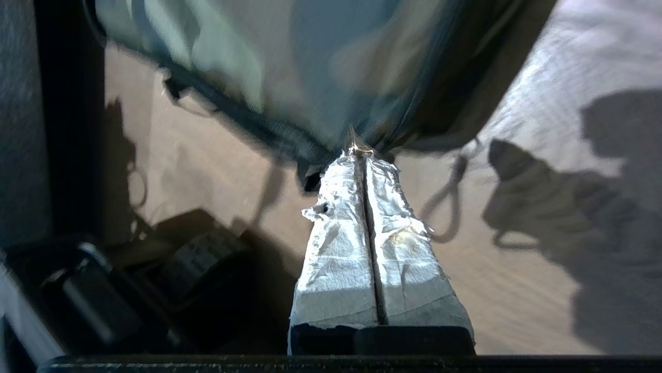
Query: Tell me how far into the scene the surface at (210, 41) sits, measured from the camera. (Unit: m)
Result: About 0.236 metres.
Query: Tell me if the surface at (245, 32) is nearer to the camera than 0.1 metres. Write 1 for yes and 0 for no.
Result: 0
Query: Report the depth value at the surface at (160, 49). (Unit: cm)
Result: About 26.6 centimetres.
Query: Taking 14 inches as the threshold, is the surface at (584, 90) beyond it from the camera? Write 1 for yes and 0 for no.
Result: 0
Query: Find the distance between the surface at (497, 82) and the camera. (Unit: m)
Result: About 0.294 metres.
